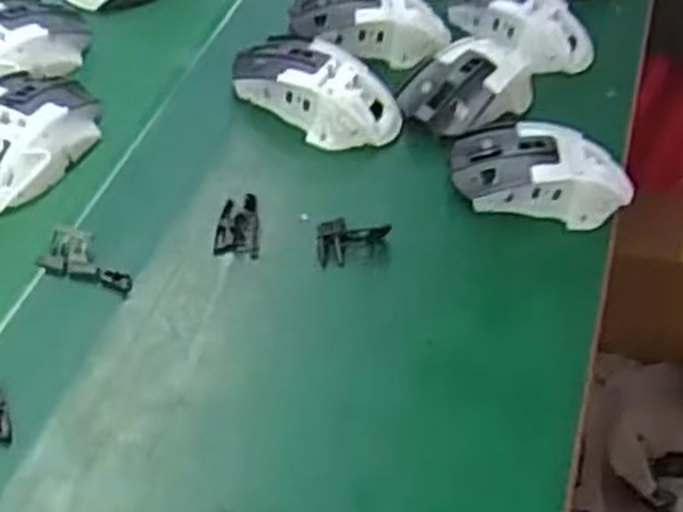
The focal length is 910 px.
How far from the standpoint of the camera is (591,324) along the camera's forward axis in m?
0.52

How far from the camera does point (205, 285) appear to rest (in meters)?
0.50

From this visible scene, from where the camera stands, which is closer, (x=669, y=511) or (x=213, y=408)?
(x=213, y=408)

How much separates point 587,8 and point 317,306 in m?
0.36

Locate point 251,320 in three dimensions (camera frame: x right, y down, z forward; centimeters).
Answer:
(-4.9, 3.5, 49.7)

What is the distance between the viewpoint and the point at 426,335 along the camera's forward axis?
0.51 meters

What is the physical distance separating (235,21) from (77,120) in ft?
0.52

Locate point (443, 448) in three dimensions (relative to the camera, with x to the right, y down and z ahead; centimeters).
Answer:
(5.1, 9.6, 45.9)

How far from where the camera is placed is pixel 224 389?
46.5 centimetres

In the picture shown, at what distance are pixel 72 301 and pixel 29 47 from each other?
0.657 ft

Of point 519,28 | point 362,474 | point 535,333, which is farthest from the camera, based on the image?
point 519,28

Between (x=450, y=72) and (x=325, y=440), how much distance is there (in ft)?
0.87

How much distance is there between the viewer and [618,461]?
98.3 cm

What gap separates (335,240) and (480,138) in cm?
12.3

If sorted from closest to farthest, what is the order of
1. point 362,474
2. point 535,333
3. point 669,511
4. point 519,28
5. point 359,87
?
point 362,474, point 535,333, point 359,87, point 519,28, point 669,511

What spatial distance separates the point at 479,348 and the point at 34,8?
36.8 centimetres

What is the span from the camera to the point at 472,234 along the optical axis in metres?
0.56

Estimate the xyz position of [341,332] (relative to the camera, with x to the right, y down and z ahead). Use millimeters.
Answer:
(0, 42, 501)

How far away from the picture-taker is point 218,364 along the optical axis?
47.4 centimetres

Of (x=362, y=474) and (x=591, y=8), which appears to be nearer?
(x=362, y=474)

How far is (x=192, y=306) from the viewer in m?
0.49

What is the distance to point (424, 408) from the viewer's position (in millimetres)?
472

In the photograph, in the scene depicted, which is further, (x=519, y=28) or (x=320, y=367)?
(x=519, y=28)
